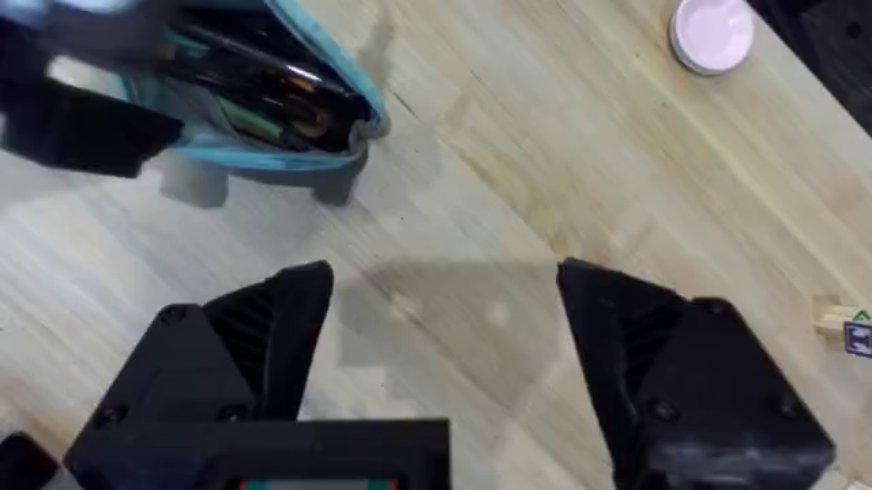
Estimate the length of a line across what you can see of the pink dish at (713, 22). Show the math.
Physical size ≈ 7.9 cm
Edges: (671, 37), (752, 37)
Apparent size = 752 − 671 = 81 px
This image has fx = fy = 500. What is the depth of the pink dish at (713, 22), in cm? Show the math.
Depth = focal length × physical size / apparent size = 500 × 7.9 / 81 = 48.8 cm
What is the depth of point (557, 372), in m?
0.454
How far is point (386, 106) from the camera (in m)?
0.441
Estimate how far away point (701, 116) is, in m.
0.478
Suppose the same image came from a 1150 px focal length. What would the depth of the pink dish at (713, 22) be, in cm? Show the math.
Depth = focal length × physical size / apparent size = 1150 × 7.9 / 81 = 112.2 cm
